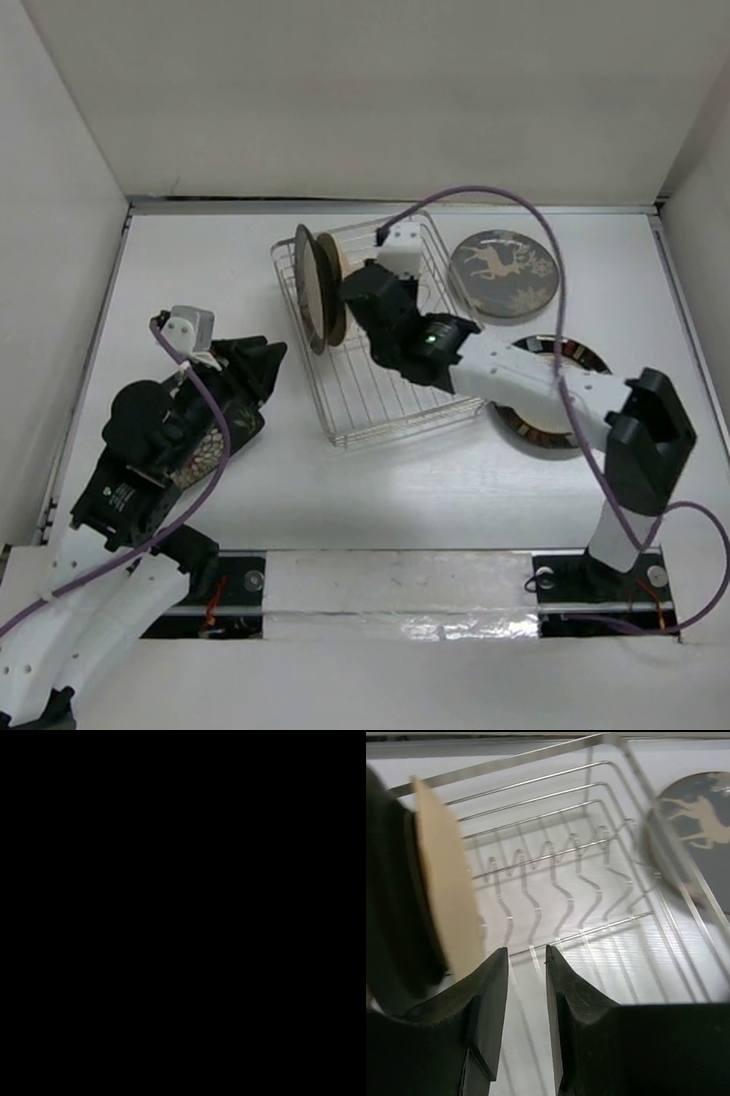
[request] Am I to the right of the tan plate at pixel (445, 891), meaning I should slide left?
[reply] Yes
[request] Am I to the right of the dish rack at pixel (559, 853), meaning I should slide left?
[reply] No
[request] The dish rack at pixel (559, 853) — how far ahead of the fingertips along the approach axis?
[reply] 24.0 centimeters
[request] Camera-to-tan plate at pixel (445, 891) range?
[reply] 19.3 centimeters
